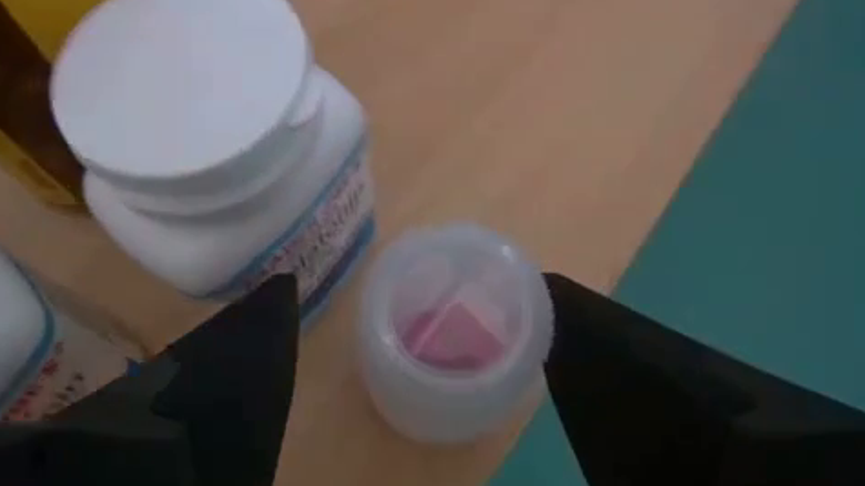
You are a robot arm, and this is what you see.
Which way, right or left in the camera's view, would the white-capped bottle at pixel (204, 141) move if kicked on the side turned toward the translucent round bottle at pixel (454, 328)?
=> Left.
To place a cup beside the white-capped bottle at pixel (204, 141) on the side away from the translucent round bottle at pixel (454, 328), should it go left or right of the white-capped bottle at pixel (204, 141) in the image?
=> Left.
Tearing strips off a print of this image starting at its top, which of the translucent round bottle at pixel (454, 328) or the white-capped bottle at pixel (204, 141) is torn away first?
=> The white-capped bottle.
